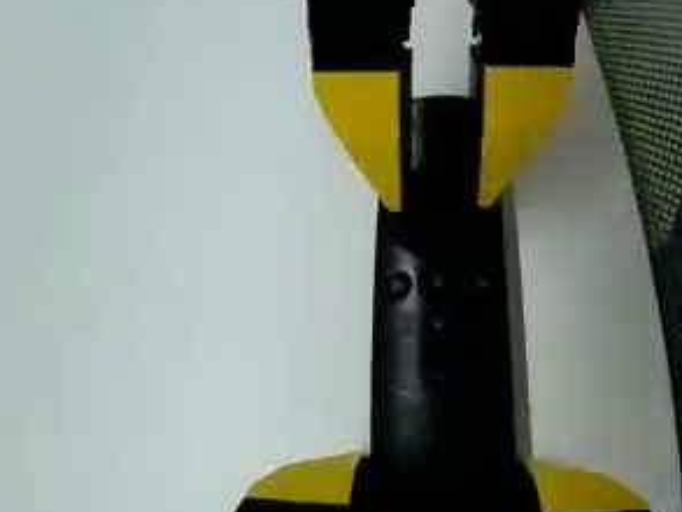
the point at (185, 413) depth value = 0.157 m
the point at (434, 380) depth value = 0.127 m
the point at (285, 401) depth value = 0.152 m
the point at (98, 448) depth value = 0.158 m
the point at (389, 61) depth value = 0.114 m
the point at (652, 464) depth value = 0.120 m
